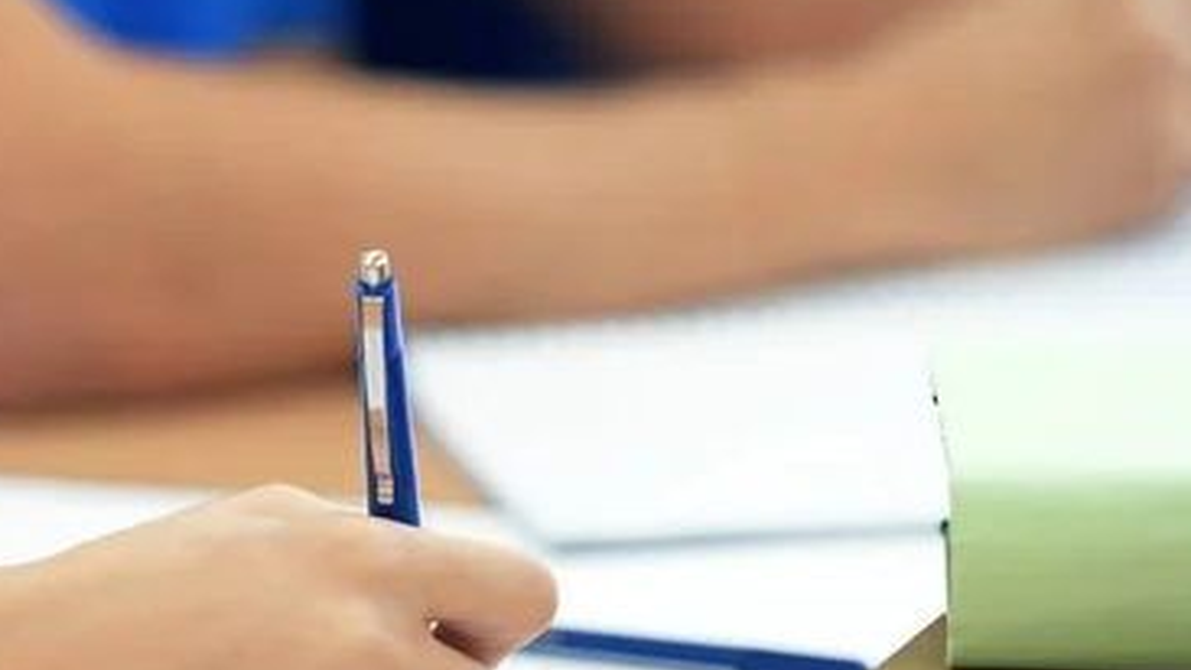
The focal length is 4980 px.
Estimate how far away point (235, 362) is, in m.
1.267
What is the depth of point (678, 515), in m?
1.102
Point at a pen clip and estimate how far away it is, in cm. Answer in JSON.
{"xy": [375, 398], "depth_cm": 90.0}
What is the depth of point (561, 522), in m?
1.105
